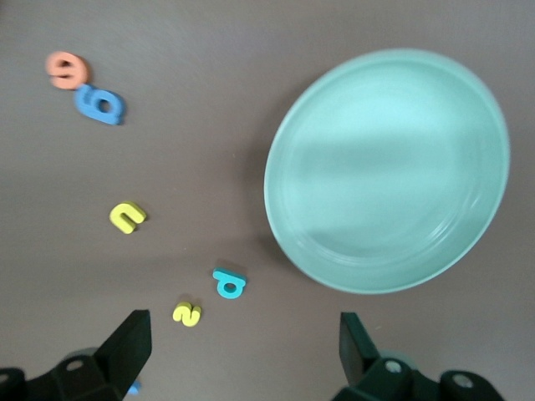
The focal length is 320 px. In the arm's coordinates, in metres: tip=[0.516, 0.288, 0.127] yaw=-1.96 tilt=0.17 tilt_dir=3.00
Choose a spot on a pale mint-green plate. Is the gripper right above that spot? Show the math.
Pale mint-green plate: pixel (387, 169)
Going straight down, the gripper lands at: (249, 227)
Error right in the image ≈ 0.120 m
Error up in the image ≈ 0.051 m
Image right, in the arm's axes = (cos(yaw), sin(yaw)) = (cos(-1.96), sin(-1.96)) = (-0.379, -0.925)
Image up, in the arm's axes = (-sin(yaw), cos(yaw)) = (0.925, -0.379)
Move = error right × image right + error up × image up = 0.120 × (-0.379, -0.925) + 0.051 × (0.925, -0.379) = (0.002, -0.130) m
Goal = tip + move = (0.516, 0.288) + (0.002, -0.130) = (0.518, 0.158) m
Distance to move = √(0.002² + (-0.130)²) = 0.130 m
Lined up (within 0.02 m)? 0.130 ≥ 0.02, so no
